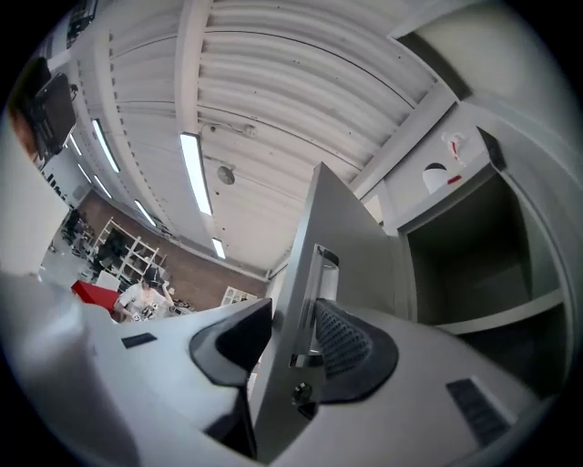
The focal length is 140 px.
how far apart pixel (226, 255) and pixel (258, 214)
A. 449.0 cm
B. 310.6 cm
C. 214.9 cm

B. 310.6 cm

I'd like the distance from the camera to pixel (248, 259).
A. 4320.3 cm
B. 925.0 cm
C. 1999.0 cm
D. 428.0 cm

D. 428.0 cm

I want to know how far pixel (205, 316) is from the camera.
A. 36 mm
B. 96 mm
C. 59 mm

C. 59 mm

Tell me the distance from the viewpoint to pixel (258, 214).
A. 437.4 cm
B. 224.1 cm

B. 224.1 cm

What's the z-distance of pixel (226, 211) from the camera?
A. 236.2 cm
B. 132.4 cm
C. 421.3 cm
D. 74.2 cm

A. 236.2 cm

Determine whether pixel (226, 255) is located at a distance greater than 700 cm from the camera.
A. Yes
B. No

B. No

